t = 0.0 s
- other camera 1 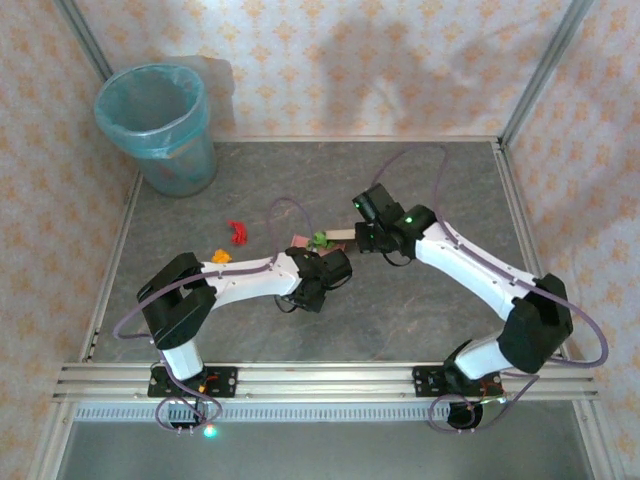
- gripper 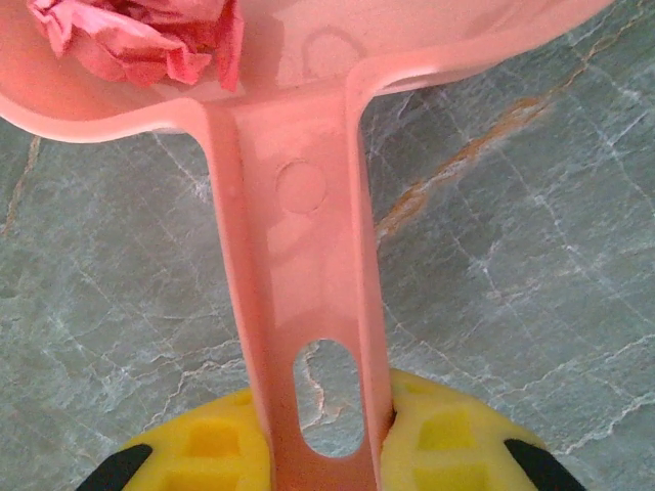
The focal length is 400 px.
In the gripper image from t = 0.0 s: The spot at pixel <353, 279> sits 7.8 cm from the camera.
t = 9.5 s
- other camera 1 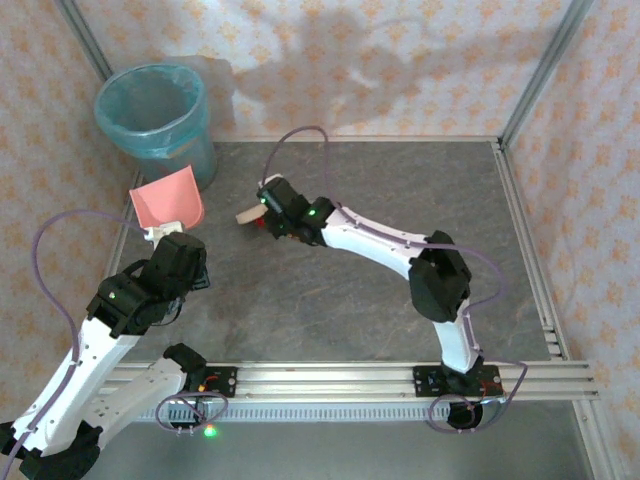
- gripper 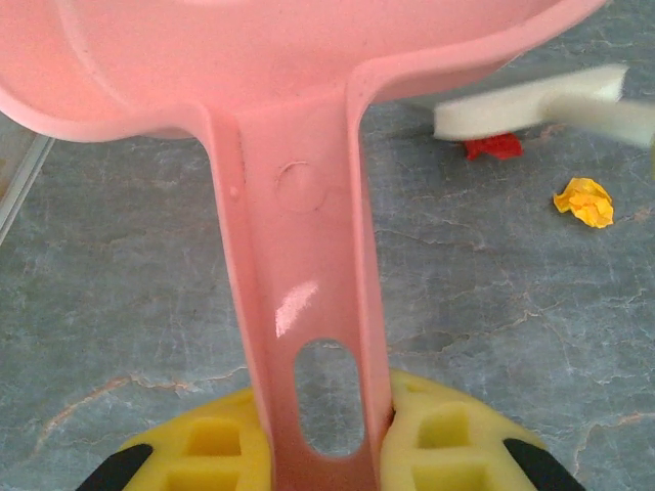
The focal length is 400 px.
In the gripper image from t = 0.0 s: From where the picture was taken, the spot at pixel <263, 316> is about 7.9 cm away.
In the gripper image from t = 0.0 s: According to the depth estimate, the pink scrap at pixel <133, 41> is 8.1 cm from the camera.
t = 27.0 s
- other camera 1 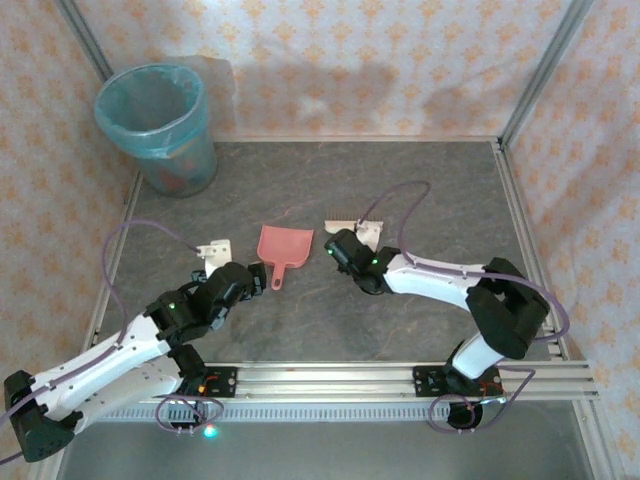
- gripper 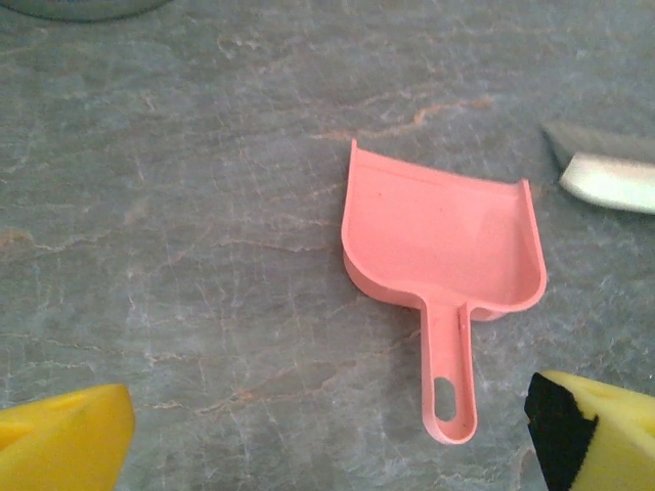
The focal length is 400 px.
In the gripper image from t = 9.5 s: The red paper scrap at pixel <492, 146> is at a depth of 36.7 cm.
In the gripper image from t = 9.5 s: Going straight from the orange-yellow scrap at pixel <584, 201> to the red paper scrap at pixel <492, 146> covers 9.3 cm.
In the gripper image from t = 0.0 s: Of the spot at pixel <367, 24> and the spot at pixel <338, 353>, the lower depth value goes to the spot at pixel <367, 24>.
